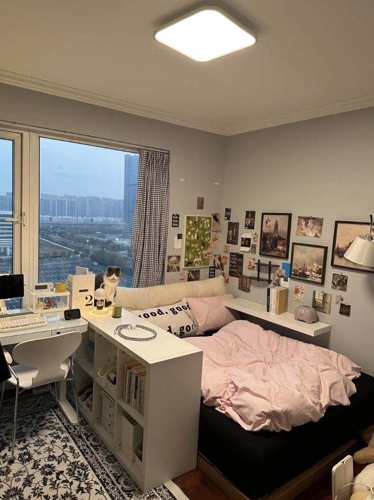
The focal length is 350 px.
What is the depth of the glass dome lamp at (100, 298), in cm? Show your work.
Edge pixels: (102, 283), (100, 313)
Physical size ~ 24.8 cm
Size in pixels = sqrt((102 - 100)**2 + (313 - 283)**2) = 30 px
Distance from the camera = focal length * physical size / size in pixels = 350 * 24.8 / 30 = 289.3 cm
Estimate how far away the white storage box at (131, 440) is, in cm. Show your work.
Edge pixels: (132, 419), (131, 461)
Physical size ~ 26.7 cm
Size in pixels = sqrt((132 - 131)**2 + (461 - 419)**2) = 42 px
Distance from the camera = focal length * physical size / size in pixels = 350 * 26.7 / 42 = 222.5 cm
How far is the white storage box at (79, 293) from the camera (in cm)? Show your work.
Edge pixels: (80, 274), (80, 310)
Physical size ~ 29.7 cm
Size in pixels = 310 - 274 = 36 px
Distance from the camera = focal length * physical size / size in pixels = 350 * 29.7 / 36 = 288.8 cm
